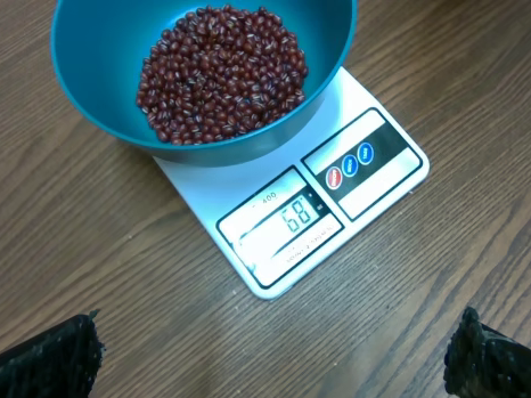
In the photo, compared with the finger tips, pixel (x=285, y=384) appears lower.
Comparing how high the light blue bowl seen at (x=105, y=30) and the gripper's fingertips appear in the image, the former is higher.
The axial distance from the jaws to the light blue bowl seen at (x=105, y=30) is 0.190 metres.
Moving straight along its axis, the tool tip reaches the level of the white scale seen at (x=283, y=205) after 0.154 metres.
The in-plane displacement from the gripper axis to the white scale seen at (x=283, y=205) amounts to 0.002 metres right and 0.038 metres down.
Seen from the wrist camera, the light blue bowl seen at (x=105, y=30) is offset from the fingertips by 0.112 metres left.
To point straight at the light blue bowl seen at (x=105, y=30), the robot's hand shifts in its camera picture up.
